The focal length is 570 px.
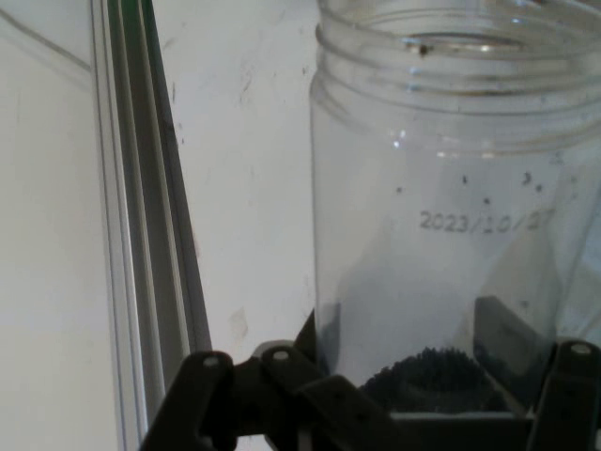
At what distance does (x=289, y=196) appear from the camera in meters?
0.351

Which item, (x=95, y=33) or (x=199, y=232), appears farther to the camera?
(x=95, y=33)

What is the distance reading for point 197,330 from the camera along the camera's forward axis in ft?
1.857

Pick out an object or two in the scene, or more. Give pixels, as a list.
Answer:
- clear jar (451,216)

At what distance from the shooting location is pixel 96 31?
2.510 feet

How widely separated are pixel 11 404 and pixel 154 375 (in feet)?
0.410

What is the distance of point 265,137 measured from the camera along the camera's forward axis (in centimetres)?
38.2

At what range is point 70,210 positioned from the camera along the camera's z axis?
64.6 centimetres

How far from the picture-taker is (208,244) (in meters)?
0.425

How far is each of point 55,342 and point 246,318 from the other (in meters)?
0.279

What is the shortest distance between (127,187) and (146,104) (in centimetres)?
13.8

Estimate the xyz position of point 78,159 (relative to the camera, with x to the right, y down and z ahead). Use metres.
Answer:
(-0.268, -0.080, 0.690)

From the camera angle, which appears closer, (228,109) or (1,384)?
(228,109)

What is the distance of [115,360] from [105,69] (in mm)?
367

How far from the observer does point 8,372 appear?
0.517 meters

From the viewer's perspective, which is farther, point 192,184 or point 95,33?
point 95,33

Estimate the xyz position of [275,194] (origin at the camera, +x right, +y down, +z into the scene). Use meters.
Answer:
(-0.016, -0.020, 0.364)

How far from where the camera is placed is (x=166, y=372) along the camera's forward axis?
0.520 metres
